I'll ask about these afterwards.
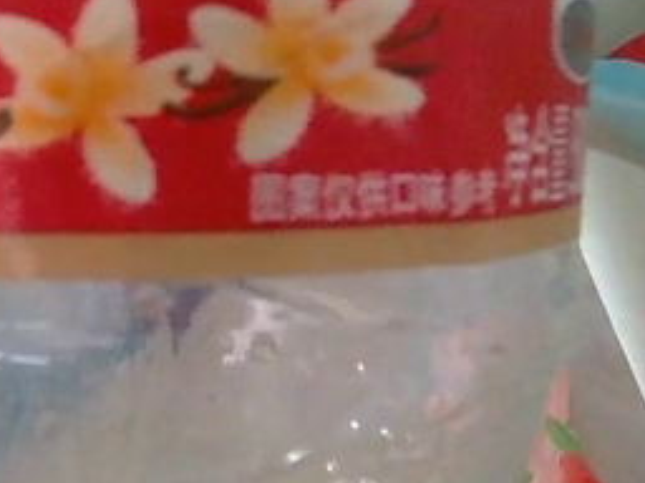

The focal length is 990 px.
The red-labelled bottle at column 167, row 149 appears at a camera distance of 0.053 metres.
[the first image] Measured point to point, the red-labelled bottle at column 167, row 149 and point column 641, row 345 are 0.275 metres apart.
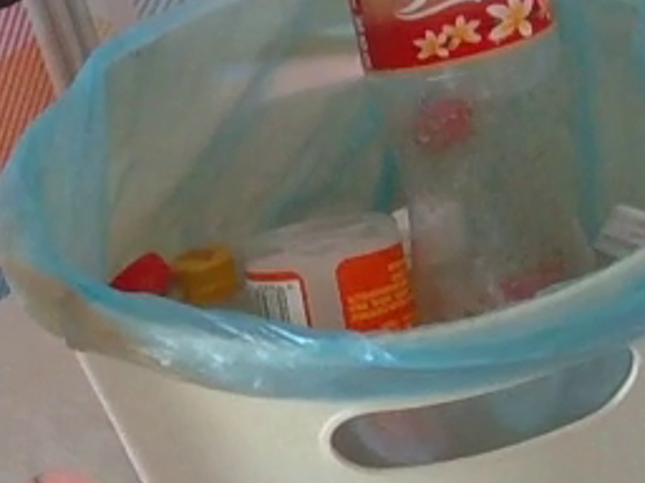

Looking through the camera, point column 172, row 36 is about 0.444 metres away.
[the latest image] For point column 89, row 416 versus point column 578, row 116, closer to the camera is point column 578, row 116.
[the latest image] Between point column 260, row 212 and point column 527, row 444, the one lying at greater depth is point column 260, row 212.
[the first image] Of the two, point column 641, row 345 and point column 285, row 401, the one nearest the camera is point column 285, row 401.
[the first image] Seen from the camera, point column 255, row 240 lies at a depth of 0.056 metres.
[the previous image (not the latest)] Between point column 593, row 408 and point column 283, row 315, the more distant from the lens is point column 593, row 408.
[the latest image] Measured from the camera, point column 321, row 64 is 0.478 metres away.
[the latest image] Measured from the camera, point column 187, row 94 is 0.451 metres away.
